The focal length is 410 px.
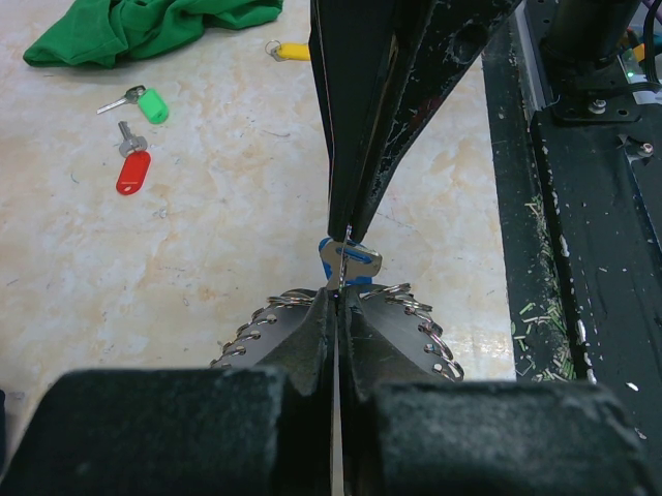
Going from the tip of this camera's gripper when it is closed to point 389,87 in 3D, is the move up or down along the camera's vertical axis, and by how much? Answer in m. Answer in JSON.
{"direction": "up", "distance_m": 0.062}

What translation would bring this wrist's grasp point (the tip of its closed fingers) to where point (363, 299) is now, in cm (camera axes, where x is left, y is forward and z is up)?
(-0.9, 0.4, 0.0)

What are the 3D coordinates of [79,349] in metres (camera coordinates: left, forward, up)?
(0.173, 0.269, -0.068)

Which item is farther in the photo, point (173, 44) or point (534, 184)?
point (173, 44)

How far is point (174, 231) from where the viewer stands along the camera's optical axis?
1.035ft

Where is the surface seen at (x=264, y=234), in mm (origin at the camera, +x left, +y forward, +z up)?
(55, 310, 11)

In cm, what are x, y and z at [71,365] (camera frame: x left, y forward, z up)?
(17.4, 26.3, -7.7)

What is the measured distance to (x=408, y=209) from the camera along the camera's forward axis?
31.3 centimetres

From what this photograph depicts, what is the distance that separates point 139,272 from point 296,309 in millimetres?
195

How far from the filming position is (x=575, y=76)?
14.07 inches

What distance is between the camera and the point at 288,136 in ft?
1.196

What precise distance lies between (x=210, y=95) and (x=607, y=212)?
36.6 cm

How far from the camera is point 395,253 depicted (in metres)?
0.293

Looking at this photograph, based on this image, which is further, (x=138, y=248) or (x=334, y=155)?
(x=138, y=248)

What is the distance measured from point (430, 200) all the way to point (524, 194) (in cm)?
8.4

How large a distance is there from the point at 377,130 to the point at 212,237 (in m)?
0.224

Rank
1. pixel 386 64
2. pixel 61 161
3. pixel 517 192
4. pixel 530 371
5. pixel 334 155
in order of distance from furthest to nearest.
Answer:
1. pixel 61 161
2. pixel 517 192
3. pixel 530 371
4. pixel 334 155
5. pixel 386 64

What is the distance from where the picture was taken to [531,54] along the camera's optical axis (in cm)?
40.3

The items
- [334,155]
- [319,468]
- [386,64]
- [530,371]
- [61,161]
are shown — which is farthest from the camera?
[61,161]

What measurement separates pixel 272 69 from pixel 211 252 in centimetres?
22.4

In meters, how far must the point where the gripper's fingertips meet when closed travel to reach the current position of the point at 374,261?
0.023

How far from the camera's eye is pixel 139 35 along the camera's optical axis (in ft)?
1.339

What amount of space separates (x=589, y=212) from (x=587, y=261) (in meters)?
0.044

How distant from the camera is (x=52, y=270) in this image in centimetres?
30.4

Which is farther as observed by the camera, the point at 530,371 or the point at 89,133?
the point at 89,133

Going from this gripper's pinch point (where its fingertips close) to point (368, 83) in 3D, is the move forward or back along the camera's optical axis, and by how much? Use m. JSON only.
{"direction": "back", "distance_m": 0.047}

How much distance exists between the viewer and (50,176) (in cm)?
35.7
